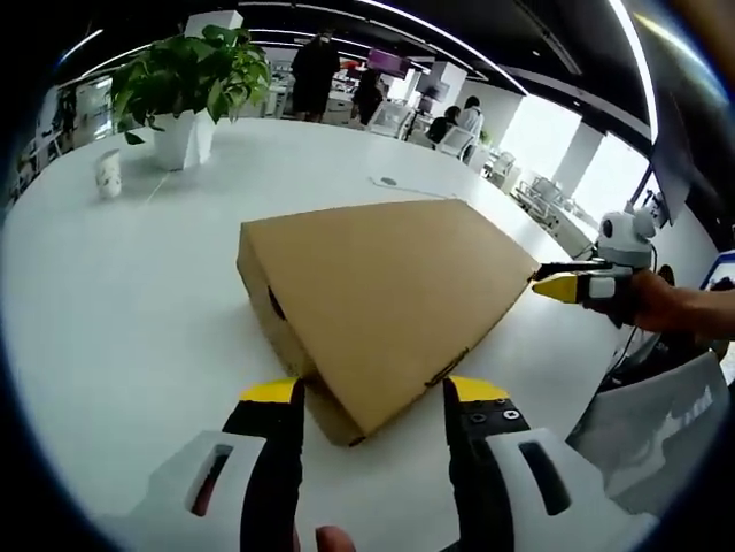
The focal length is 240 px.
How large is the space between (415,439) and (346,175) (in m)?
0.491

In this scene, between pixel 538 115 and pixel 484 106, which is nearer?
pixel 538 115

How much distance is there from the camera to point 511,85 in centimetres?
393.2

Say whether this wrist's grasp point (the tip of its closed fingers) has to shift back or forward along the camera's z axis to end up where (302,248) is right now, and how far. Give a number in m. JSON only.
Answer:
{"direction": "forward", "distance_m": 0.022}

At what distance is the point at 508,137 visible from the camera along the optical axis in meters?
4.573

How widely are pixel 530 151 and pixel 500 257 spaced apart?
19.365ft

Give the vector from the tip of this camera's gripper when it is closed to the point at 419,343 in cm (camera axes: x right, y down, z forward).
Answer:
(2.6, -1.4, 0.1)

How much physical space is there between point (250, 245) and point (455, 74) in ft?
23.255

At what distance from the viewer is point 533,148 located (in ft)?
13.502

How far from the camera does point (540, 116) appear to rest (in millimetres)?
3759

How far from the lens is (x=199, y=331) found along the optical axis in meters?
0.170

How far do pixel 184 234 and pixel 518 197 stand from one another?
15.464 feet

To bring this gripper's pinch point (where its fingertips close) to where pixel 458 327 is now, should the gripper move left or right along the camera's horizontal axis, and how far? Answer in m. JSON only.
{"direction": "right", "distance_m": 0.054}

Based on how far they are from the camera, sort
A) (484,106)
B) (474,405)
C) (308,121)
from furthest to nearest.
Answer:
(484,106) → (308,121) → (474,405)

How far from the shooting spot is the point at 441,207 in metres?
0.258

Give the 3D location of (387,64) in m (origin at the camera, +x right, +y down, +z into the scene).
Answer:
(0.153, -2.845, 2.388)

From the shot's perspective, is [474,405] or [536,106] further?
[536,106]

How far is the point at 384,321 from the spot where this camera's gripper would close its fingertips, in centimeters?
2.7

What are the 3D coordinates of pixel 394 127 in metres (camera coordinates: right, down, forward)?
(0.211, -1.713, 2.456)

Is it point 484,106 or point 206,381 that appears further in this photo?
point 484,106

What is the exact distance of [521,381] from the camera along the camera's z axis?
0.780ft

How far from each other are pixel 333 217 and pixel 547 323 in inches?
15.31

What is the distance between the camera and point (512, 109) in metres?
4.257

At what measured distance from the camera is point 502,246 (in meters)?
0.250

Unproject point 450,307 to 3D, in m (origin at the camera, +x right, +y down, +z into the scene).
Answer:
(0.048, 0.022, 0.152)

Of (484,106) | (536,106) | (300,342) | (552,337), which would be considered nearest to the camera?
(300,342)

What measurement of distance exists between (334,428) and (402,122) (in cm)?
301.5
